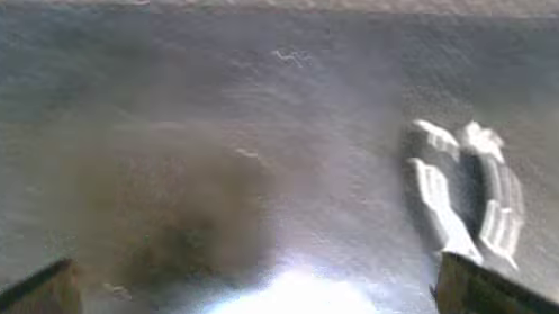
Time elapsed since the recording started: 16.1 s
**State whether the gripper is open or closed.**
Open

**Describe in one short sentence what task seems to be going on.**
The gripper seems to be moving over a dark, shiny surface, perhaps to pick up a blurry black-and-white object.

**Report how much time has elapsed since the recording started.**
16.1 s

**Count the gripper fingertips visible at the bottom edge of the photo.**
Two

**In this wrist-cam shot, is the spot at (435, 203) right of the fingers? Return a boolean.**
true

